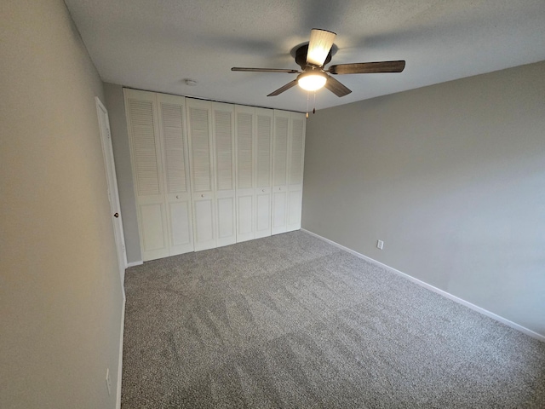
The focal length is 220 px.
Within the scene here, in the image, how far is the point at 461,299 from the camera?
248cm

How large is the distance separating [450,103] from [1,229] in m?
3.30

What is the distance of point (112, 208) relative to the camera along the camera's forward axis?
2.33 meters

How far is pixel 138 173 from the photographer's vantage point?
2.95 m

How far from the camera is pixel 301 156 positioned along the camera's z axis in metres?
4.36

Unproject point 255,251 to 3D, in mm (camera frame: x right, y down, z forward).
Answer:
(-274, 779, 3631)

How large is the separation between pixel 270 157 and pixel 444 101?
251 cm

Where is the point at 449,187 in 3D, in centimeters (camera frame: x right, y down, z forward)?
(197, -19, 245)

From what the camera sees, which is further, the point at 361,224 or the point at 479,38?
the point at 361,224

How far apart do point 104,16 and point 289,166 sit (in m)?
3.26

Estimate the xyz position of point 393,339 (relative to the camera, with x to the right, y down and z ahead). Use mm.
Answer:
(1074, 1195, 1950)

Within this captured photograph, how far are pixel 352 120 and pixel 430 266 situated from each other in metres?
2.27

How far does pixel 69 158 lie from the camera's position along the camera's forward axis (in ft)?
3.36

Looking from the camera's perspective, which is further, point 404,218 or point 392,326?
point 404,218

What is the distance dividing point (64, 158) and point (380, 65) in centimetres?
179

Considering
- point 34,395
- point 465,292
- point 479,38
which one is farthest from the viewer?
point 465,292

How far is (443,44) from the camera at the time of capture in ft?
5.27

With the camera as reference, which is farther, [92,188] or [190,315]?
[190,315]

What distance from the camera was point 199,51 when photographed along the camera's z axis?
69.1 inches

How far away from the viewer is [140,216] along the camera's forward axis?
3057mm

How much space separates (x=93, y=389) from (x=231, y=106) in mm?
3384

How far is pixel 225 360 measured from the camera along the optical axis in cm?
171

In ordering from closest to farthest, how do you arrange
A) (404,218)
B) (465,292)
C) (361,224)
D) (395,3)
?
1. (395,3)
2. (465,292)
3. (404,218)
4. (361,224)
